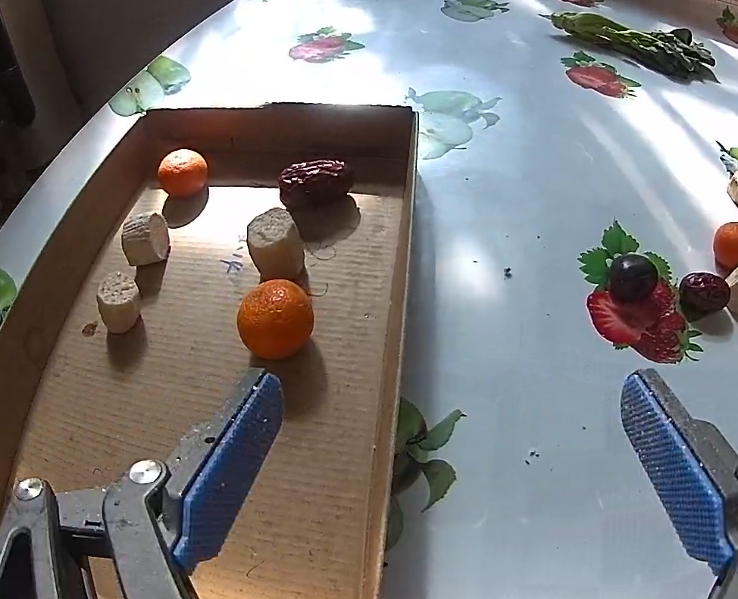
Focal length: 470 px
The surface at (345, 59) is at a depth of 39cm.
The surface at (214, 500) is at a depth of 8cm.
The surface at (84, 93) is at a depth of 166cm.
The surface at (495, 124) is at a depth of 31cm.
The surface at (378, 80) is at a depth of 36cm.
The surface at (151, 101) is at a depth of 35cm.
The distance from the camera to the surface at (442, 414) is 20cm.
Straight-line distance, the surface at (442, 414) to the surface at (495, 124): 22cm.
